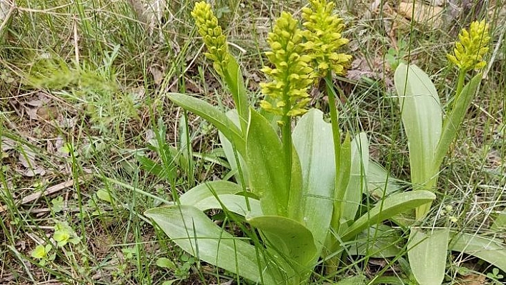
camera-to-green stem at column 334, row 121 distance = 534 mm.
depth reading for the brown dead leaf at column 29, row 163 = 649 mm.
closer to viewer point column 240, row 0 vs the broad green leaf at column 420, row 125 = The broad green leaf at column 420, row 125.
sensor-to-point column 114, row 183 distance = 656 mm.
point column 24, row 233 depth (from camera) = 640 mm.
